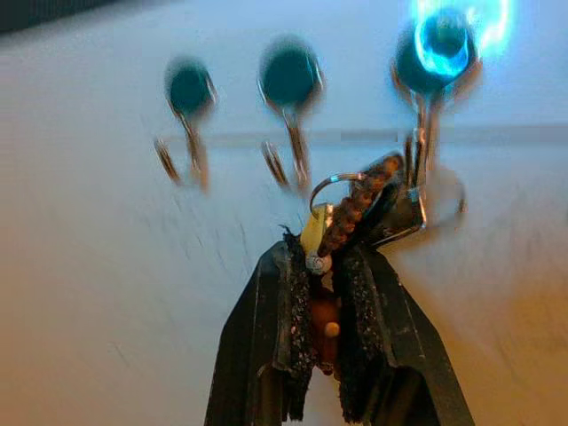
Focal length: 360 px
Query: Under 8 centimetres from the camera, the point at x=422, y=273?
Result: no
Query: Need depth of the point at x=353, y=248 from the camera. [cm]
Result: Roughly 9.4 centimetres.
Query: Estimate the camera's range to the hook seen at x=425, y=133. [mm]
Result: Roughly 97 millimetres.
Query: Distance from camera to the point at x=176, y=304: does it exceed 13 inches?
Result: no
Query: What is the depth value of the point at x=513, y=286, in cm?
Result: 9.6 centimetres.
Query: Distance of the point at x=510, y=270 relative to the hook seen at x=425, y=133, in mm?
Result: Somewhere around 43 millimetres.
